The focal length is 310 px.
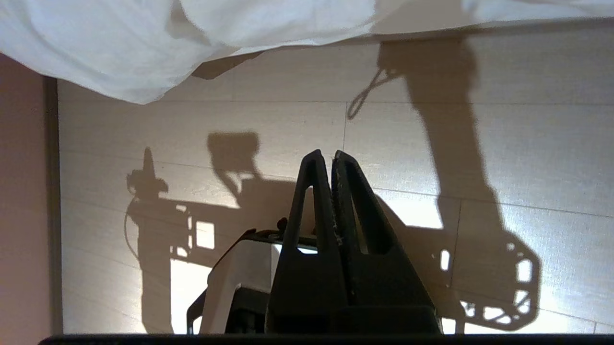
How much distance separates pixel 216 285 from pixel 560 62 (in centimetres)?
79.8

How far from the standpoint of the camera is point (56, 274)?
4.341 ft

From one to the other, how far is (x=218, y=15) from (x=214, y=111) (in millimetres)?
728

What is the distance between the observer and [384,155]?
0.71 meters

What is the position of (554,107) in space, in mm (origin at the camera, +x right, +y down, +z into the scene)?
(462, -125, 576)

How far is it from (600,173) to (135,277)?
1407mm

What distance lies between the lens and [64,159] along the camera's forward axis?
124.6cm

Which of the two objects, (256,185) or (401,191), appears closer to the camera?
(401,191)

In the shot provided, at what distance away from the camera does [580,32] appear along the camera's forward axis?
0.55 metres

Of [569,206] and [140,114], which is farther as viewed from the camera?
[140,114]

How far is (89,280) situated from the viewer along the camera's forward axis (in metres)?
1.31

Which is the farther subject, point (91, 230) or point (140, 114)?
point (91, 230)

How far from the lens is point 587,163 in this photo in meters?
0.57

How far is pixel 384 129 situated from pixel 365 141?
2.01 inches

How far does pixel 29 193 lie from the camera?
1.19 metres

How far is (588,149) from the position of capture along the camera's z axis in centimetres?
56.3

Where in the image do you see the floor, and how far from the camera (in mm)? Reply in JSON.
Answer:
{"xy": [480, 157], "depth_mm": 635}

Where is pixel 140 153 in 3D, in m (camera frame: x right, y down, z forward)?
(-0.575, -0.071, 1.056)
